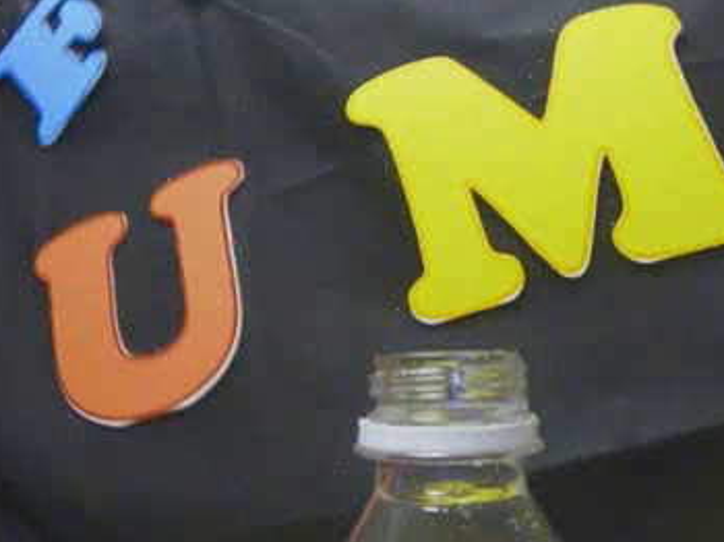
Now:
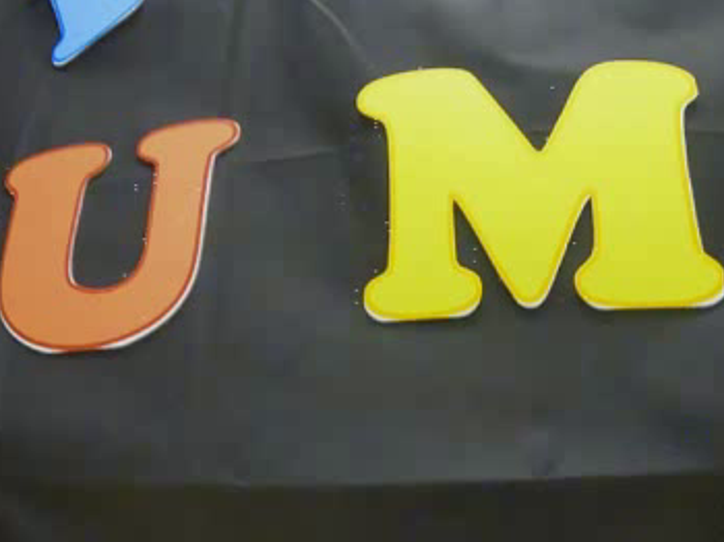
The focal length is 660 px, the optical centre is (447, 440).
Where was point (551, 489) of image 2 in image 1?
[644, 456]
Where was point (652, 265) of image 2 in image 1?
[687, 207]
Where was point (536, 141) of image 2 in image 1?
[535, 110]
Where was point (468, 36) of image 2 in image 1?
[436, 22]
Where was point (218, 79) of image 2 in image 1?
[205, 122]
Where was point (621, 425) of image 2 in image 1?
[698, 378]
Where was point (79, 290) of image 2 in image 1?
[135, 358]
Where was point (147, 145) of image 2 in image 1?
[158, 203]
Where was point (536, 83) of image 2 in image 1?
[518, 52]
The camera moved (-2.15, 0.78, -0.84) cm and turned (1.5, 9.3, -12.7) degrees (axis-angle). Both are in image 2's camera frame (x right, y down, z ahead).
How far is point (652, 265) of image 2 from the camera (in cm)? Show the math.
Match in image 1: (687, 207)
Lens distortion: too large to triangulate
Estimated depth ≈ 54.1 cm
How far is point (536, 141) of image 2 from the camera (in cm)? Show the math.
Match in image 1: (535, 110)
Lens distortion: too large to triangulate
Estimated depth ≈ 54.7 cm
